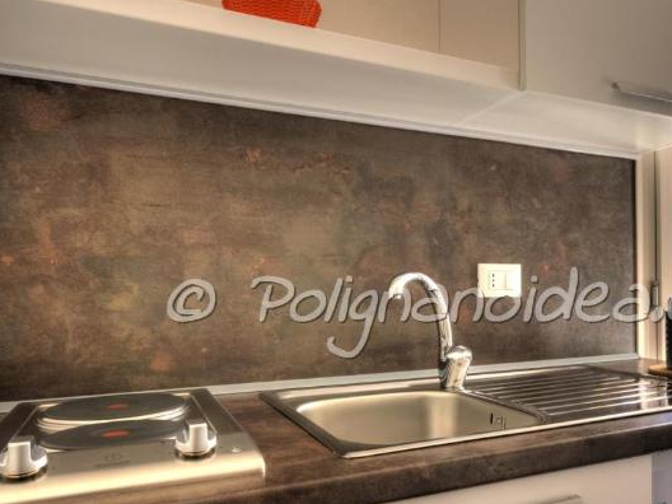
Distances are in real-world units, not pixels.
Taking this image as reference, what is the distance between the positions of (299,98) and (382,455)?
83 cm

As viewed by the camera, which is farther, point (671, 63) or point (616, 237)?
point (616, 237)

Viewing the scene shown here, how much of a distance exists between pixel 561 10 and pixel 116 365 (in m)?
1.14

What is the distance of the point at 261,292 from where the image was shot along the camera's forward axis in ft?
4.53

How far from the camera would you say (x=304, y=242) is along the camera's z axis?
1417 mm

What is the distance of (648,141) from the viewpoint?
1.61m

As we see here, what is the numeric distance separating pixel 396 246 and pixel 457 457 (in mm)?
750

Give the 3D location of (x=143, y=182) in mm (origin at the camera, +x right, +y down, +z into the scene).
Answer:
(-376, -138, 1316)

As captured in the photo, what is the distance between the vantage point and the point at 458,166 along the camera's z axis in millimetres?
1562

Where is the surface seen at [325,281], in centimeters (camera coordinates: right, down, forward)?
(-2, 7, 143)

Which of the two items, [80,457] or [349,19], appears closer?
[80,457]

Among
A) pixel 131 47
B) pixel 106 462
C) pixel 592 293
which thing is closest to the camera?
pixel 106 462

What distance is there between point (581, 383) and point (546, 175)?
2.03 feet

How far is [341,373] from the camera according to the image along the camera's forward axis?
1.44m

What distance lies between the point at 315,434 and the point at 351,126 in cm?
78

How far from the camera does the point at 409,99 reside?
1340 mm

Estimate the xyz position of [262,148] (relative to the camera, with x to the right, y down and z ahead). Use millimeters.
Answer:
(-151, -228, 1394)

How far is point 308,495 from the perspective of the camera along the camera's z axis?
718 mm

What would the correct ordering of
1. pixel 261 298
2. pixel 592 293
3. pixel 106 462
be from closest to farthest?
pixel 106 462
pixel 261 298
pixel 592 293

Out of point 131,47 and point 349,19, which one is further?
point 349,19

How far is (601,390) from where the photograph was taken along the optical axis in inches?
49.8

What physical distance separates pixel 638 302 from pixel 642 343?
5.2 inches

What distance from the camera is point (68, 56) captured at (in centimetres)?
119
